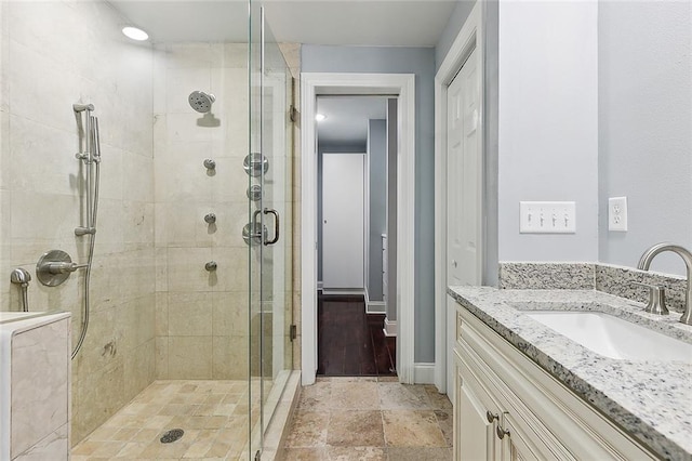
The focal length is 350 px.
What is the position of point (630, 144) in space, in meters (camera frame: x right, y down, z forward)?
(0.96, -0.29, 1.17)

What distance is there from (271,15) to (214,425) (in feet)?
7.40

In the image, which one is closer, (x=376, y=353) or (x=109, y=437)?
(x=109, y=437)

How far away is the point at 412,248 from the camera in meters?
2.42

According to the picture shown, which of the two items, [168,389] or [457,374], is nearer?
[457,374]

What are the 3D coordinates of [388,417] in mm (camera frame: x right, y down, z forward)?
(245, 1072, 1997)

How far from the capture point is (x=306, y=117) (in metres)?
2.40

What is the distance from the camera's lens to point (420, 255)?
2436 millimetres

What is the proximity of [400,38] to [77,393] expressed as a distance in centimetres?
258

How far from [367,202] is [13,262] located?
13.0 feet

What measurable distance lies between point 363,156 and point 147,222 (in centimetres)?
408

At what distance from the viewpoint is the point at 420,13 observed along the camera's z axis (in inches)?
82.0

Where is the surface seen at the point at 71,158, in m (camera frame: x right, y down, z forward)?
(-1.04, -0.27, 1.32)

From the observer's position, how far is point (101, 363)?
1.47 meters

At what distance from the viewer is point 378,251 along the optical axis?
4629 millimetres

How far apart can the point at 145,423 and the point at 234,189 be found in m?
1.12

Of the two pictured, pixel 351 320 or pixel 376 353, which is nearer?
pixel 376 353

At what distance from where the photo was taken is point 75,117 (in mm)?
1325

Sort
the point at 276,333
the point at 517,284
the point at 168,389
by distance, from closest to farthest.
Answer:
the point at 517,284, the point at 168,389, the point at 276,333

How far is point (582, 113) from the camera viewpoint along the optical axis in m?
1.33

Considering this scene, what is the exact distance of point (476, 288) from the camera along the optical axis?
53.0 inches

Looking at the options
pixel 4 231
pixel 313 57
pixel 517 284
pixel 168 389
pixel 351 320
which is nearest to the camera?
pixel 4 231

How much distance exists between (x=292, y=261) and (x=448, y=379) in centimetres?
129
